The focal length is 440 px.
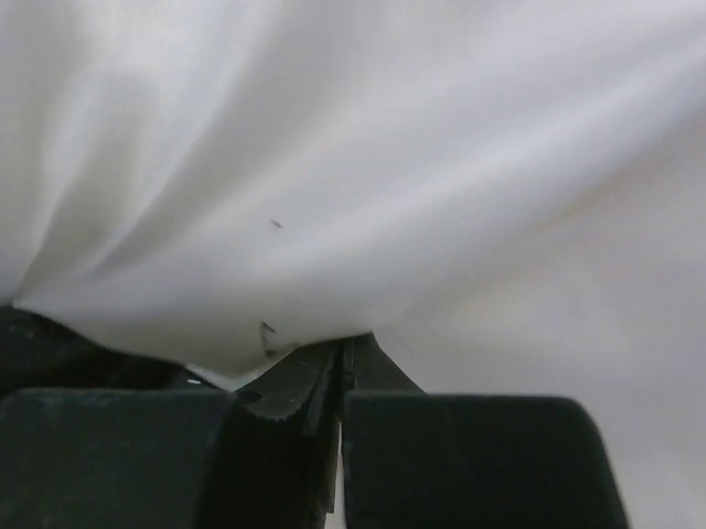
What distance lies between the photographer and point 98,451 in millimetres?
31

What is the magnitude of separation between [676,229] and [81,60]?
0.761ft

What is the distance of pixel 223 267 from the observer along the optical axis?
113mm

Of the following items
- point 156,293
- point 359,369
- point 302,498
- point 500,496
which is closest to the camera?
point 500,496

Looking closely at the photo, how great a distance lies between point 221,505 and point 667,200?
0.207 meters

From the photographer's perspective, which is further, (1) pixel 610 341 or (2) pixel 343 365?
(1) pixel 610 341

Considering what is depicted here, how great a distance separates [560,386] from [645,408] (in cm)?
4.2

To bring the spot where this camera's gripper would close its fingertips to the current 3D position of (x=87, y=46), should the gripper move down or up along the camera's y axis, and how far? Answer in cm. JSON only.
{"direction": "up", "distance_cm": 8.5}

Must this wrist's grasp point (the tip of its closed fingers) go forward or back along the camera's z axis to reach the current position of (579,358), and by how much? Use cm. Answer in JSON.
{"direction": "forward", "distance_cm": 4.9}

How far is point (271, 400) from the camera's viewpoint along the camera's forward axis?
71 mm

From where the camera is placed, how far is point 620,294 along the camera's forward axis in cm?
19.3

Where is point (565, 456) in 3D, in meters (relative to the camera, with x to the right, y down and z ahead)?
(0.015, 0.014, 0.031)

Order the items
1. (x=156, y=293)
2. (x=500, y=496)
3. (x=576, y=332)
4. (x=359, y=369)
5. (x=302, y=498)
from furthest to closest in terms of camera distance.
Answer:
(x=576, y=332), (x=156, y=293), (x=359, y=369), (x=302, y=498), (x=500, y=496)

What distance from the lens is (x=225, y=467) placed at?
3.4cm

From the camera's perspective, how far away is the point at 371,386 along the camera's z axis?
3.12 inches

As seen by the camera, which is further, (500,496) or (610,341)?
(610,341)

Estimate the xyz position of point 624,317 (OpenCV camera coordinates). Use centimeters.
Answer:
(12.0, 2.5, 19.6)

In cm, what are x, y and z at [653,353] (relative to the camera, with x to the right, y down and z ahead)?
(13.4, 4.2, 19.7)

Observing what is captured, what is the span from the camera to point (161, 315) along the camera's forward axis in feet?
0.375

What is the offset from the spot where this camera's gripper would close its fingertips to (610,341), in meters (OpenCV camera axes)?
(0.120, 0.018, 0.048)

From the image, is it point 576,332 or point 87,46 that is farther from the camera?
point 576,332

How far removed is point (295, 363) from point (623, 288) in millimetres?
165

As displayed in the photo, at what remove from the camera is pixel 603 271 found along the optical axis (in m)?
0.192

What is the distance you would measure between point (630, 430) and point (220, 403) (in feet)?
0.744

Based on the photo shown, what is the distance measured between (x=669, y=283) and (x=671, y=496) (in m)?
0.100

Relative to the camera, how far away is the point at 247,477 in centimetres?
4.0

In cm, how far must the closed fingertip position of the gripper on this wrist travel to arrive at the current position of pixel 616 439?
15.0
